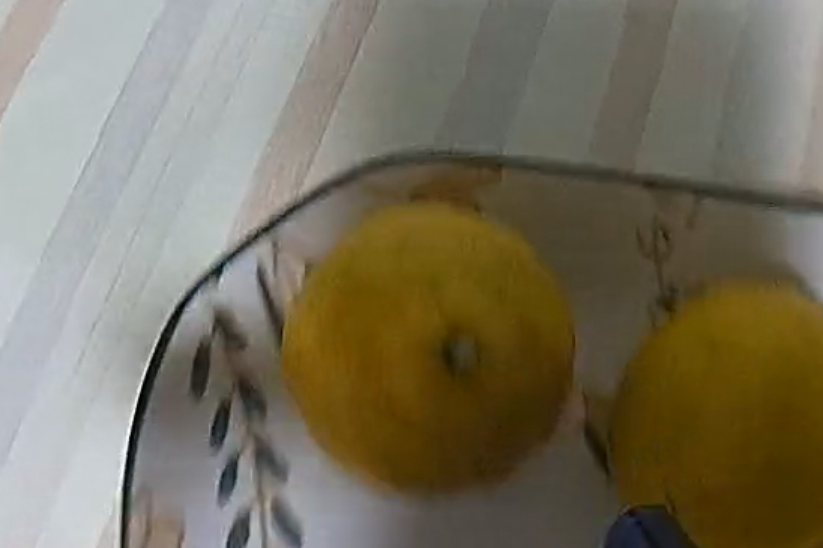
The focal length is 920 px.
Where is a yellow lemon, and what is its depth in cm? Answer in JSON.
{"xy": [427, 343], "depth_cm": 16.1}
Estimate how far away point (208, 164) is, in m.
0.235
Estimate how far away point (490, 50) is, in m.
0.243
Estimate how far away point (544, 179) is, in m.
0.206
